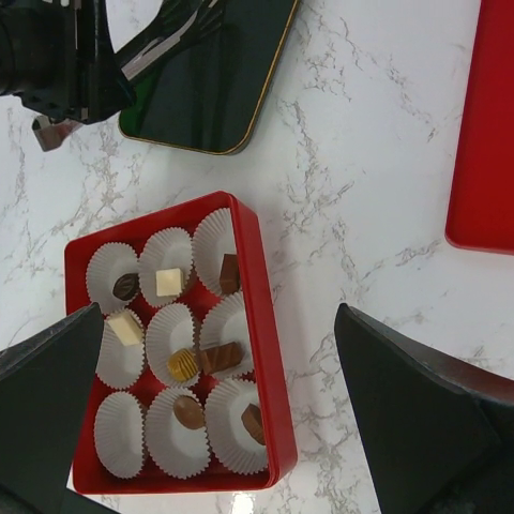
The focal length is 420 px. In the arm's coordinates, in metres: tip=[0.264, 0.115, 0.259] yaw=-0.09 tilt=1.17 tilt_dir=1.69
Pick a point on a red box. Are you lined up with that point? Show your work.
Red box: pixel (93, 479)
Where the gripper would land if it went straight down: (343, 346)
Error right in the image ≈ -0.235 m
Error up in the image ≈ -0.120 m
Image right, in the arm's axes = (cos(yaw), sin(yaw)) = (cos(-0.09), sin(-0.09)) = (0.996, -0.090)
Image up, in the arm's axes = (-sin(yaw), cos(yaw)) = (0.090, 0.996)
Move = error right · image right + error up · image up = -0.235 · (0.996, -0.090) + (-0.120) · (0.090, 0.996) = (-0.245, -0.098) m
Target = tip + move = (0.264, 0.115) + (-0.245, -0.098) = (0.019, 0.017) m
Distance to move = √((-0.245)² + (-0.098)²) = 0.264 m
Lined up (within 0.02 m)? 0.264 ≥ 0.02, so no
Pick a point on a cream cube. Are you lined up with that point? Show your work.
Cream cube: pixel (170, 278)
Where the gripper would land if it went straight down: (343, 346)
Error right in the image ≈ -0.165 m
Error up in the image ≈ 0.072 m
Image right, in the arm's axes = (cos(yaw), sin(yaw)) = (cos(-0.09), sin(-0.09)) = (0.996, -0.090)
Image up, in the arm's axes = (-sin(yaw), cos(yaw)) = (0.090, 0.996)
Move = error right · image right + error up · image up = -0.165 · (0.996, -0.090) + 0.072 · (0.090, 0.996) = (-0.158, 0.087) m
Target = tip + move = (0.264, 0.115) + (-0.158, 0.087) = (0.106, 0.202) m
Distance to move = √((-0.158)² + 0.087²) = 0.180 m
Lined up (within 0.02 m)? 0.180 ≥ 0.02, so no
